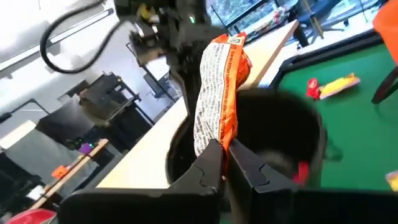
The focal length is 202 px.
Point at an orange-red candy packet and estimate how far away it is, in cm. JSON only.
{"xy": [217, 81], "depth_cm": 10.7}
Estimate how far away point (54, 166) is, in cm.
333.6
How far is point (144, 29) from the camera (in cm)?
26.1
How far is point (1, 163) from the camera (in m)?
3.056
